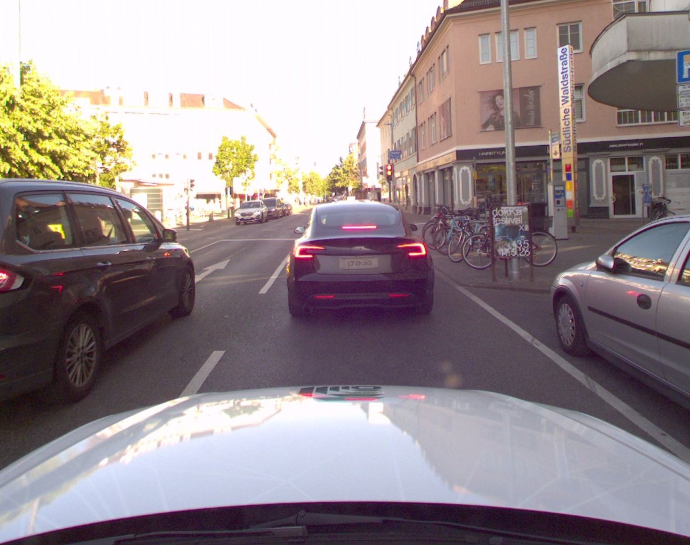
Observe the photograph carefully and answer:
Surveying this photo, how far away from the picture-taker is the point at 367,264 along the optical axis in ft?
19.4

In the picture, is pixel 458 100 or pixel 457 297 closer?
pixel 457 297

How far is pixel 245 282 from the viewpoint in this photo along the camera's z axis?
30.7 feet

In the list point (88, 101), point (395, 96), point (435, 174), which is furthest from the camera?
point (88, 101)

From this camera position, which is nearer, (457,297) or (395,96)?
(457,297)

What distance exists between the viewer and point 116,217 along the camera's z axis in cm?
503

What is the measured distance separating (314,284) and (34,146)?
18.0 metres

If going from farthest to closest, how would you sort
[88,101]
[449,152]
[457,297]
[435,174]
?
[88,101]
[435,174]
[449,152]
[457,297]

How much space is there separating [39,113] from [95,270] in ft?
61.1

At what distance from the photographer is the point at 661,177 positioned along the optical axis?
23.9 metres

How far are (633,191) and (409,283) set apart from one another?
24456mm

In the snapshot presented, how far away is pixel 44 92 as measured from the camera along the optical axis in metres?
19.8

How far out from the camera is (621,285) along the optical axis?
3953 mm

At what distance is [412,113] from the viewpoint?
40.2 meters

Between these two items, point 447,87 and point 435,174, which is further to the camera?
point 435,174

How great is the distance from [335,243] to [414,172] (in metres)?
36.8

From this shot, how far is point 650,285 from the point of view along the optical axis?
140 inches

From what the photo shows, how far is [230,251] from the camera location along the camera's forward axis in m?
15.0

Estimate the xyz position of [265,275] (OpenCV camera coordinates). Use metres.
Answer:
(-1.56, 0.03, 9.94)

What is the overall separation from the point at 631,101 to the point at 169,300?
491 inches

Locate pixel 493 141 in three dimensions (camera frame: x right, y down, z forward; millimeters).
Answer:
(7809, -6830, 26130)

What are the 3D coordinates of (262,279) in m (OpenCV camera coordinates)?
(-1.56, 0.09, 9.56)

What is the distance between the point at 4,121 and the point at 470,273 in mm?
15786
